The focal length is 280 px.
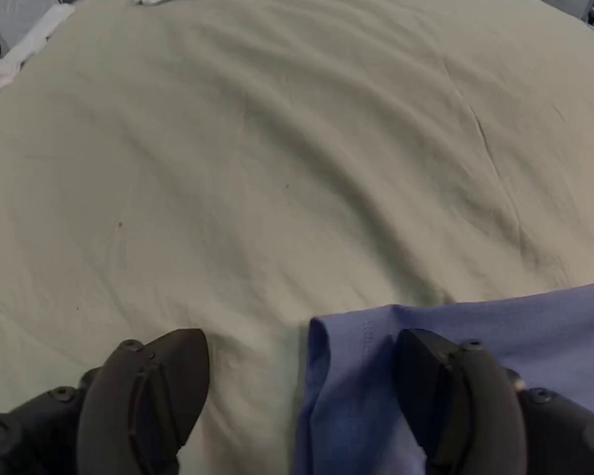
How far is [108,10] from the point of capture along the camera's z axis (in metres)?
0.291

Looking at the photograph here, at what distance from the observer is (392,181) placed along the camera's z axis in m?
0.130

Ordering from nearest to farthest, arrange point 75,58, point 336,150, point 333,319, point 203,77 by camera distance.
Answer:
point 333,319 → point 336,150 → point 203,77 → point 75,58

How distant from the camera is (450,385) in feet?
0.221

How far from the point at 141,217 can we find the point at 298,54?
15.7cm

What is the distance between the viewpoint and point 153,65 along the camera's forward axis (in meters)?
0.185

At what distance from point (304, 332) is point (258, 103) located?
0.430 feet

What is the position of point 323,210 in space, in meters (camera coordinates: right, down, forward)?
(0.012, -0.012, 0.125)

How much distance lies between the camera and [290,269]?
115 millimetres

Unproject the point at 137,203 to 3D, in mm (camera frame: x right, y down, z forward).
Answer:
(-85, -16, 132)

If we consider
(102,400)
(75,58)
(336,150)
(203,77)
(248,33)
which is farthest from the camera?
(75,58)

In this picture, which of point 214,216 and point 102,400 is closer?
point 102,400

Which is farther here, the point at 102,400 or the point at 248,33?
the point at 248,33

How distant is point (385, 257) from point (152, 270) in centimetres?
10.4

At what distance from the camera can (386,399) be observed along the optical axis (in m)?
0.101

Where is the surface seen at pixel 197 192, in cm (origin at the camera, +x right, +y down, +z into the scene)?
(-5.0, -2.1, 13.2)

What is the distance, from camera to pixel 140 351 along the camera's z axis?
3.05 inches

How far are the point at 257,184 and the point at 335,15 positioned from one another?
20.8 centimetres

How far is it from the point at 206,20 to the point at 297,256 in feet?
0.868

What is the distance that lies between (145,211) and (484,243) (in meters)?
0.170

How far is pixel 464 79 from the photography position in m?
0.164

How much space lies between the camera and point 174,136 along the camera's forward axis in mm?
148

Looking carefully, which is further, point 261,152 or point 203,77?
point 203,77
